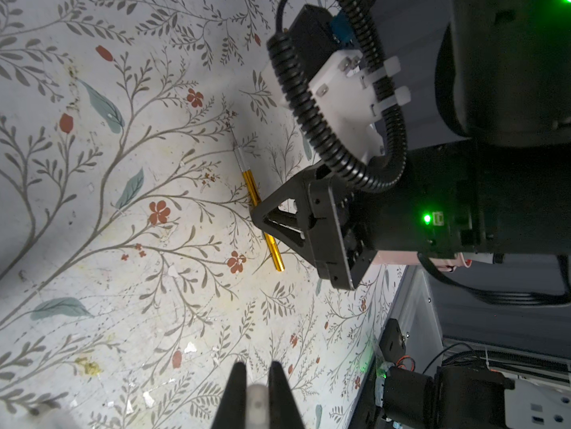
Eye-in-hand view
### Depth of pixel (313, 276) from the viewer?
303 millimeters.

### depth from camera for pixel (27, 411)
111 millimeters.

### Need to know the nearer one: pixel (194, 296) or pixel (353, 270).
Pixel (353, 270).

### Who is nearer to the camera, pixel (79, 360) or pixel (423, 296)?
Pixel (79, 360).

### What's the depth of pixel (72, 339) in this frame?
128 millimeters.

### If you measured straight from pixel (27, 411) to pixel (423, 296) with a ruler, what would you get?
644 millimeters.

